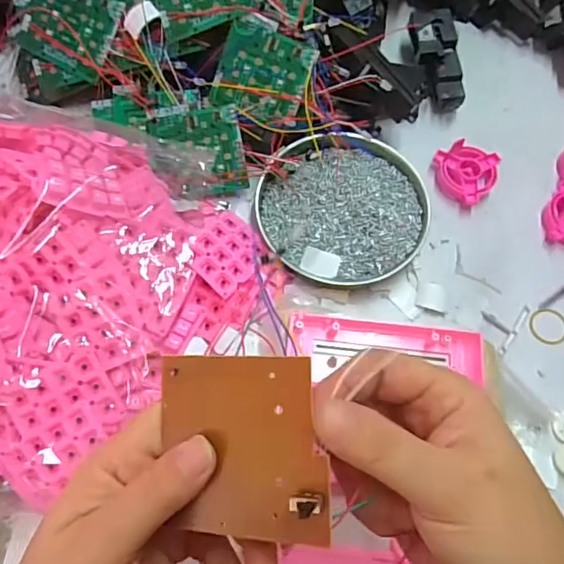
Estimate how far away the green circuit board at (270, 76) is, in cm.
39.7
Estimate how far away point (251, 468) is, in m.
0.20
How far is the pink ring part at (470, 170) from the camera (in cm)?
43.3
